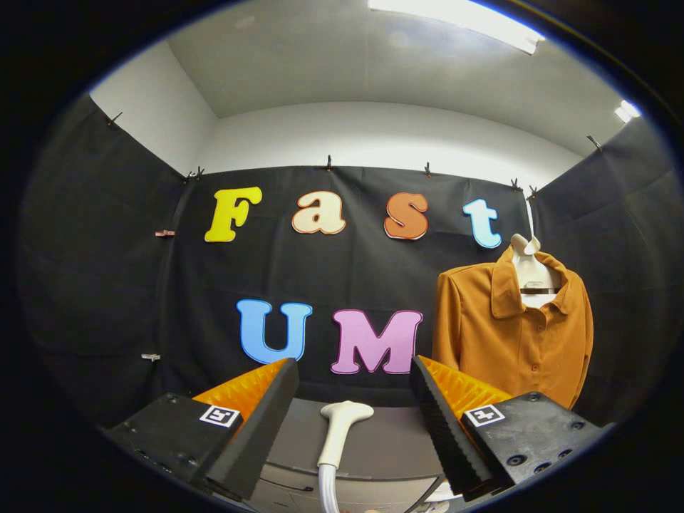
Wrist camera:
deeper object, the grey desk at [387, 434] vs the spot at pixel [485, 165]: The spot at pixel [485, 165].
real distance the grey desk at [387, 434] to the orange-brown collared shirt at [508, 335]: 33.3 centimetres.
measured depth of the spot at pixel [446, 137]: 121.2 centimetres.
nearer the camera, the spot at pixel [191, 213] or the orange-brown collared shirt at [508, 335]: The orange-brown collared shirt at [508, 335].
